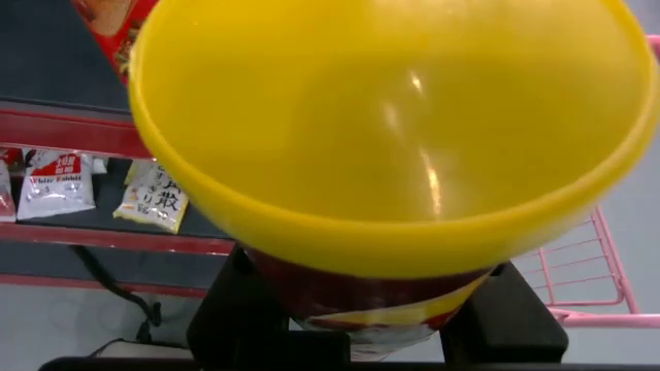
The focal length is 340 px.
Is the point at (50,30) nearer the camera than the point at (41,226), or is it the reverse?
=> The point at (50,30).
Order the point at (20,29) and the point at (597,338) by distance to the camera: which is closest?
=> The point at (20,29).
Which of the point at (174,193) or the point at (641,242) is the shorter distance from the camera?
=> The point at (174,193).
